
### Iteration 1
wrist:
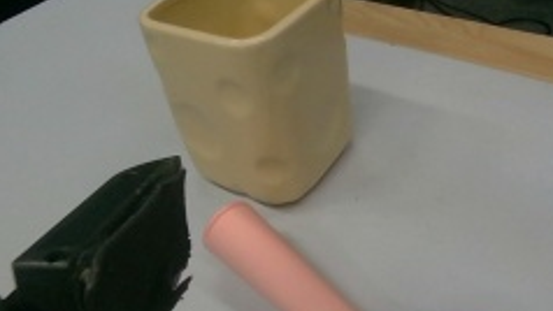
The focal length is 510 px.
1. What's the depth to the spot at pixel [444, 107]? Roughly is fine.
roughly 34 cm
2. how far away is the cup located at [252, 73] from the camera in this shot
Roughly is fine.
roughly 23 cm

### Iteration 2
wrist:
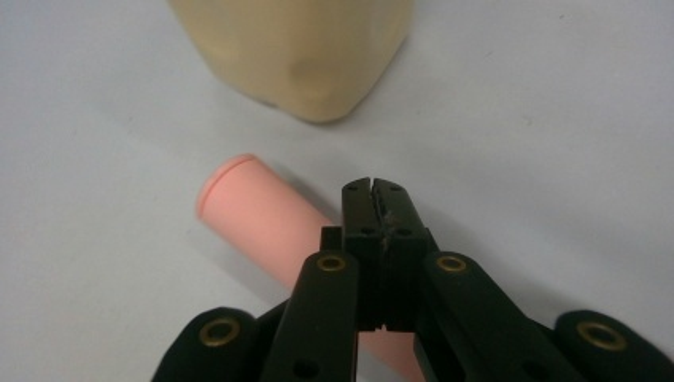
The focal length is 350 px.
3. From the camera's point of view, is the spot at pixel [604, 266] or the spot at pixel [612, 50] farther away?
the spot at pixel [612, 50]
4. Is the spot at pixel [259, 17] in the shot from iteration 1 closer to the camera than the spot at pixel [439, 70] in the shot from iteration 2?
no

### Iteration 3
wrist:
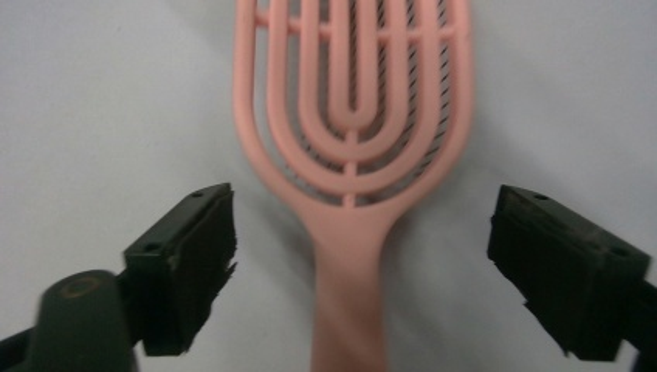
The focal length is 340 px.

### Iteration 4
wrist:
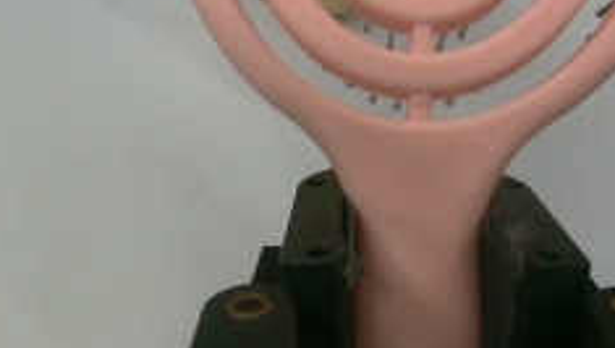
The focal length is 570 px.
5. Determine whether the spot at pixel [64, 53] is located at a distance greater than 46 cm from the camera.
no
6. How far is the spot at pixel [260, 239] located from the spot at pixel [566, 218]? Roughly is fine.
roughly 10 cm
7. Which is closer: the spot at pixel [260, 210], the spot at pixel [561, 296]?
the spot at pixel [561, 296]

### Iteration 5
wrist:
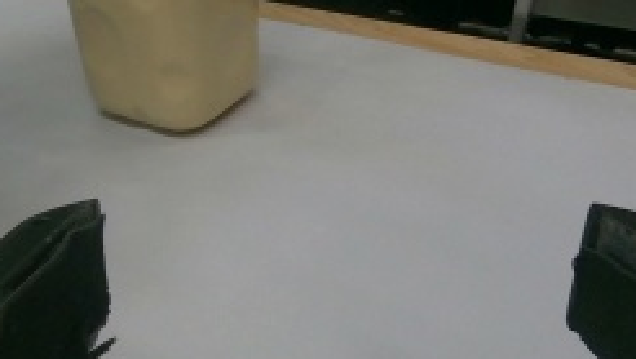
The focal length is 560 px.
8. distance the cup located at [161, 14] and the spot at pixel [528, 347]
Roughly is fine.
roughly 21 cm
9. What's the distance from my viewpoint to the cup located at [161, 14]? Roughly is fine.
roughly 27 cm
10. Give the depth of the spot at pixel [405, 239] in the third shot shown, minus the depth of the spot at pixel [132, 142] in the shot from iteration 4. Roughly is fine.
-9 cm

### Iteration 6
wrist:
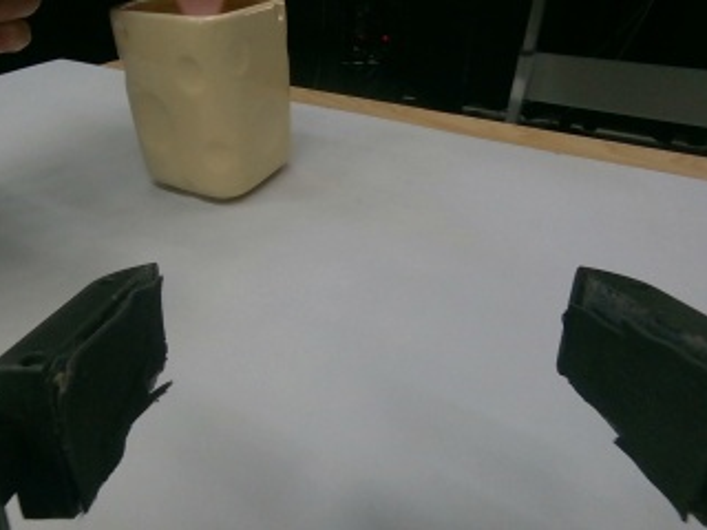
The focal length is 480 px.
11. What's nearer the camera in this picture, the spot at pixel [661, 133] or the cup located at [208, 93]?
the cup located at [208, 93]
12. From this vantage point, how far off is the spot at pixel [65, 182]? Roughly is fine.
roughly 32 cm
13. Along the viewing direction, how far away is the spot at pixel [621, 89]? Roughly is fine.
roughly 151 cm
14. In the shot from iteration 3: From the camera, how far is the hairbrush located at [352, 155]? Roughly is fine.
roughly 10 cm
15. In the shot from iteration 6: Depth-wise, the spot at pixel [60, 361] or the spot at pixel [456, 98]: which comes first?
the spot at pixel [60, 361]
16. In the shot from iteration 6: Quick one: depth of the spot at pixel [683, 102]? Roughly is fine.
roughly 145 cm
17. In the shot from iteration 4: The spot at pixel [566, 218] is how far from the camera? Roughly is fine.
roughly 19 cm
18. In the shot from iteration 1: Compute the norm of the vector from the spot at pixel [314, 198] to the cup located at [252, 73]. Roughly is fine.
roughly 10 cm
